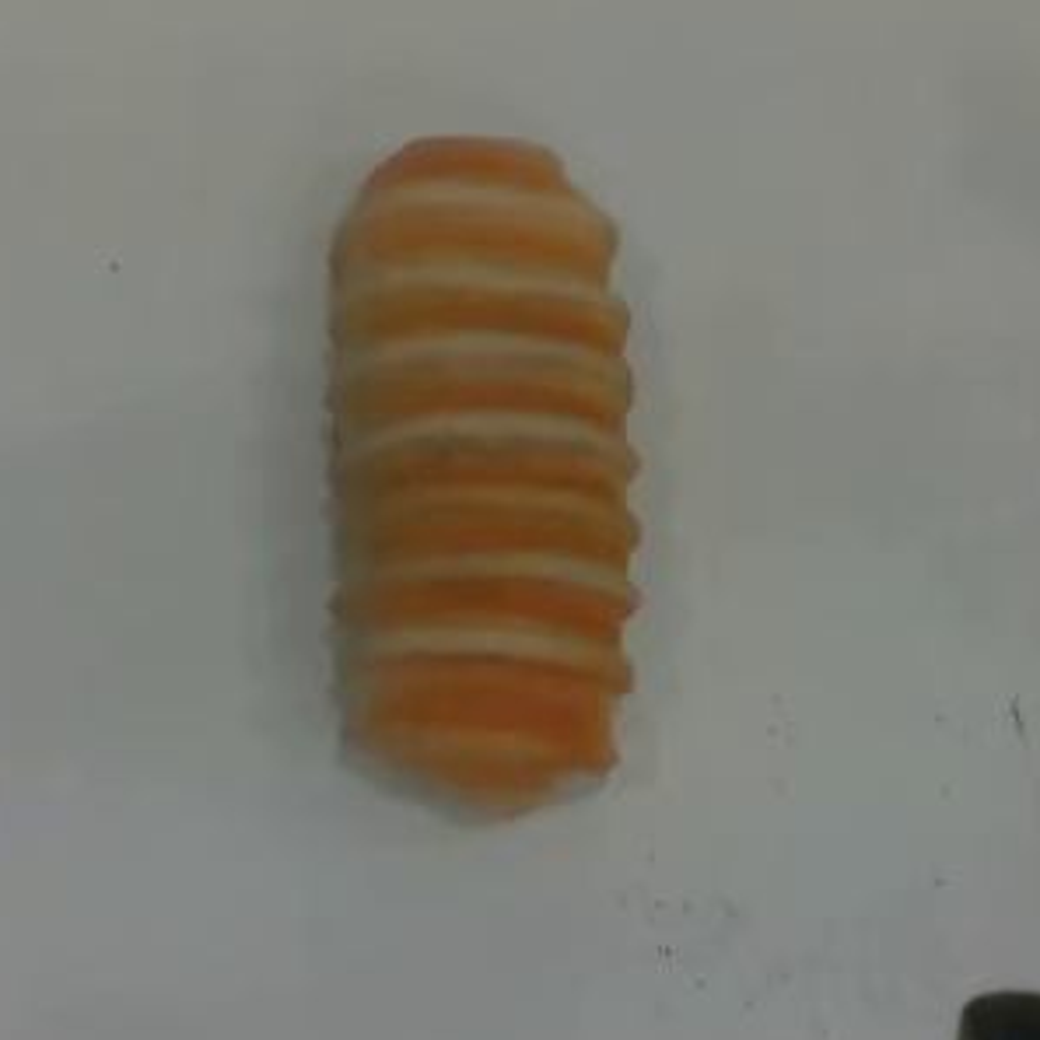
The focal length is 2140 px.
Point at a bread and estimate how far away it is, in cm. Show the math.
Pixel: (484, 470)
Edges: (477, 137), (489, 809)
Size in pixels = √((489 - 477)² + (809 - 137)²) = 672 px
True size ≈ 13.6 cm
Depth = focal length · true size / size in pixels = 2140 · 13.6 / 672 = 43.3 cm
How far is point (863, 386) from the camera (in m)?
0.470
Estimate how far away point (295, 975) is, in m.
0.414
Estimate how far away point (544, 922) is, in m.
0.421
